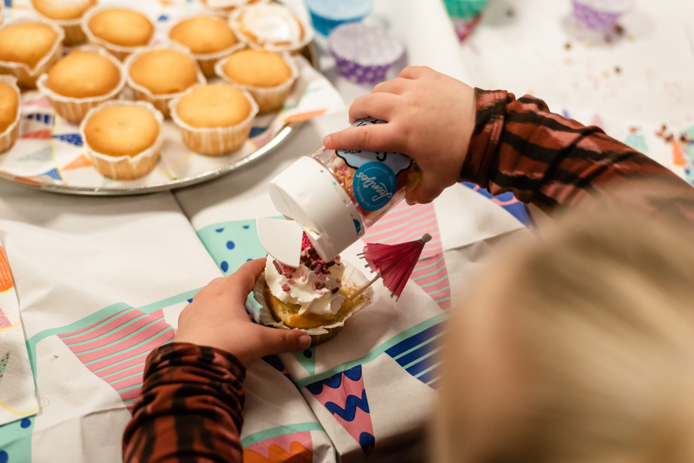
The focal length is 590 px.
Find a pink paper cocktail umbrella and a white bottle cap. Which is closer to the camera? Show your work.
Pink paper cocktail umbrella: at (392, 263), depth ≈ 36.5 cm
White bottle cap: at (311, 212), depth ≈ 29.1 cm
Depths: 29.1 < 36.5
Closer: white bottle cap
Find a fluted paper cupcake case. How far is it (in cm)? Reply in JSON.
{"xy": [317, 331], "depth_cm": 34.0}
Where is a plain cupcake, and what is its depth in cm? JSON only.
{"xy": [214, 118], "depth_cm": 44.5}
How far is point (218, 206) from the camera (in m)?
0.429
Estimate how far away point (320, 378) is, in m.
0.345
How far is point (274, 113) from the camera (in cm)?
50.0
